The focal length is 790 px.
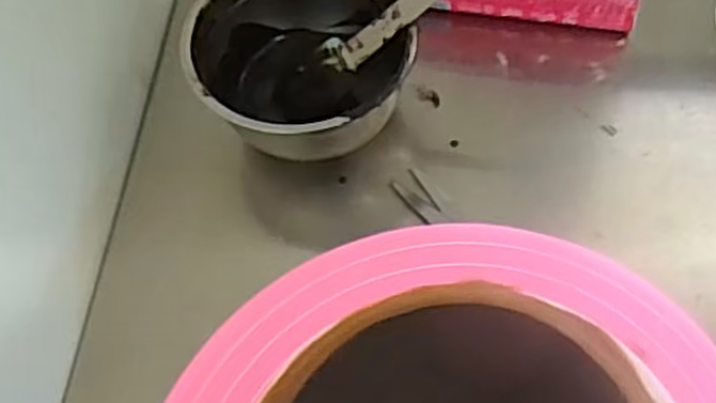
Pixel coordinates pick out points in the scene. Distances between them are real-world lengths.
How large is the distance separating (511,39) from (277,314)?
1.156 ft

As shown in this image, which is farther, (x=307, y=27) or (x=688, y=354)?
(x=307, y=27)

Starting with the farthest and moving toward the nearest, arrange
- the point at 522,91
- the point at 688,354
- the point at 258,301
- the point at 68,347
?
1. the point at 522,91
2. the point at 68,347
3. the point at 258,301
4. the point at 688,354

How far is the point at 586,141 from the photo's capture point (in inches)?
23.34

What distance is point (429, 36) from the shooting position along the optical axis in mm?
652

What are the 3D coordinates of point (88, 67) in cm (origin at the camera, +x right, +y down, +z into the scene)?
(-18.3, -9.1, 57.8)

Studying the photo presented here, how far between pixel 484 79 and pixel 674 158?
16.2 centimetres

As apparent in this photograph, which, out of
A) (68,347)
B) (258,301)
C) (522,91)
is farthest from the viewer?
(522,91)

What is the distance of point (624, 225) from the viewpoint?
1.825 feet

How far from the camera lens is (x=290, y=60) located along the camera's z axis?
61.6 cm

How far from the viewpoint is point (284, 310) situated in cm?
41.2

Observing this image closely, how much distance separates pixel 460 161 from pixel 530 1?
0.145 meters

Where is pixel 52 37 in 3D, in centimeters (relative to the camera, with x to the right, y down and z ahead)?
(-19.5, -10.5, 54.8)

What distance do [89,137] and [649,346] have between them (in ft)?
1.309

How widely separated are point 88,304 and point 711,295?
426 mm

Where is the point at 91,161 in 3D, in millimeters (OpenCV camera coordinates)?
(-181, -27, 578)

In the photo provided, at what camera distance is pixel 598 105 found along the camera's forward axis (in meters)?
0.608

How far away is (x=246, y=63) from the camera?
0.615m

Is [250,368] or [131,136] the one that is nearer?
[250,368]

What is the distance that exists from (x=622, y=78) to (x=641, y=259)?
163 mm

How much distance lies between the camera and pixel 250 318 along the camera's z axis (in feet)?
1.345

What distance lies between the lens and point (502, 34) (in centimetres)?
65.5

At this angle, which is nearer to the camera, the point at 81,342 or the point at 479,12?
the point at 81,342
